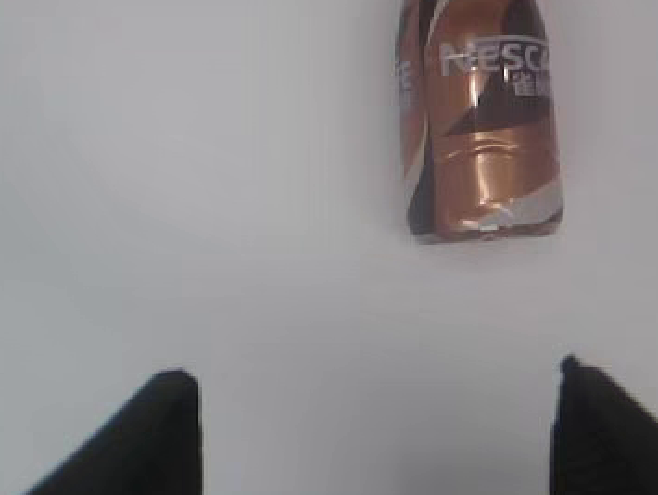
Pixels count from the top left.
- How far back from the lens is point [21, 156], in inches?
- 14 inches.
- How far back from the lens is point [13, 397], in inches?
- 15 inches.
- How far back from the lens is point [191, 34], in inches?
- 14 inches.
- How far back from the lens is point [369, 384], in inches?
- 14 inches.
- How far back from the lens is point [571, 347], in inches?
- 14 inches.
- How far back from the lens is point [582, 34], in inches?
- 14 inches.
